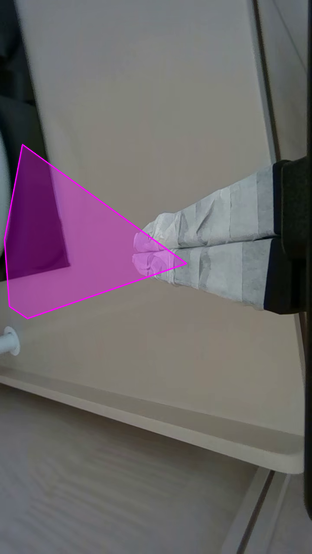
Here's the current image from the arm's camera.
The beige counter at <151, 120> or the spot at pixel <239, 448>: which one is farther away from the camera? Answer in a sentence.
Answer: The more distant is the beige counter at <151, 120>.
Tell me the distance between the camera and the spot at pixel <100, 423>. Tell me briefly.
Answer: Somewhere near 15.6 inches.
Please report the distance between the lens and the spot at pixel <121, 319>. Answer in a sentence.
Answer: The camera is 13.3 inches from the spot at pixel <121, 319>.
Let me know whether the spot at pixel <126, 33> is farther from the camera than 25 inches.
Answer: No
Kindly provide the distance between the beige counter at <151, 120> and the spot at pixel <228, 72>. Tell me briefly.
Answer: About 3.2 inches, straight-line.
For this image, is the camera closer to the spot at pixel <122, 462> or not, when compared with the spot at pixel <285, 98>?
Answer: No
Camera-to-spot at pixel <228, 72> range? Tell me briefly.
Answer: Estimated at 8.9 inches.
